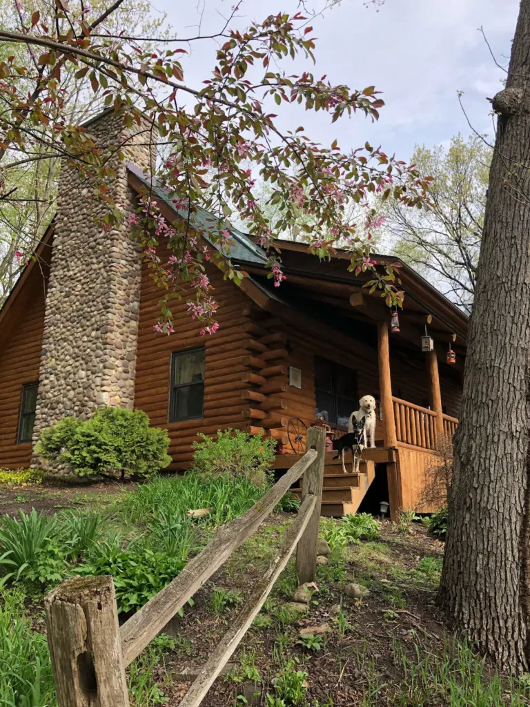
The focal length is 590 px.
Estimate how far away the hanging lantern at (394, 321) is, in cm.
923.4
